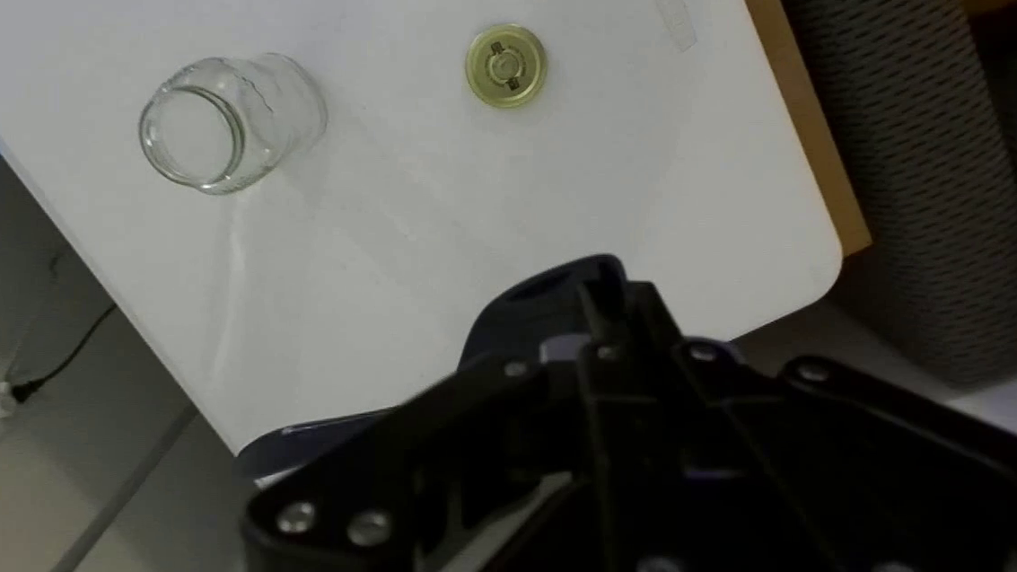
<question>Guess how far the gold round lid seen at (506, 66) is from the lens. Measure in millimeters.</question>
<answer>Close to 546 millimeters.</answer>
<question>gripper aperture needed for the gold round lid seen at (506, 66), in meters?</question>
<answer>0.07 meters wide.</answer>
